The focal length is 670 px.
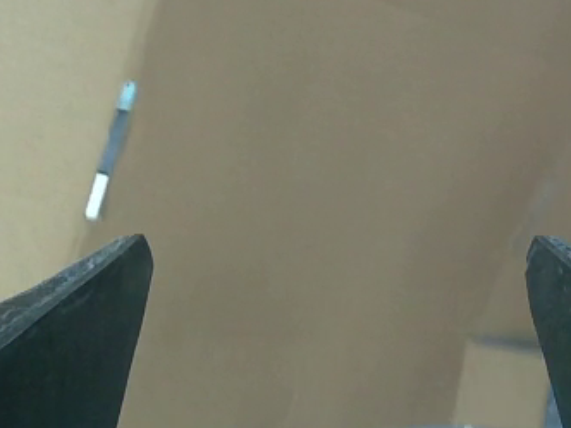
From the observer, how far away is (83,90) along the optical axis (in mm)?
251

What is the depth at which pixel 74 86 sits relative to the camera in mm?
250

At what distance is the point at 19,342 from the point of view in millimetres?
96

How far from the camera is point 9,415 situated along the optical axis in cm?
9.3

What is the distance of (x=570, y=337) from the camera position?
0.389 ft

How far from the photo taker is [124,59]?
246 millimetres

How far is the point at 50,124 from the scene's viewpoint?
256 millimetres

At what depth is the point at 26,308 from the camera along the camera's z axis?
0.106 metres
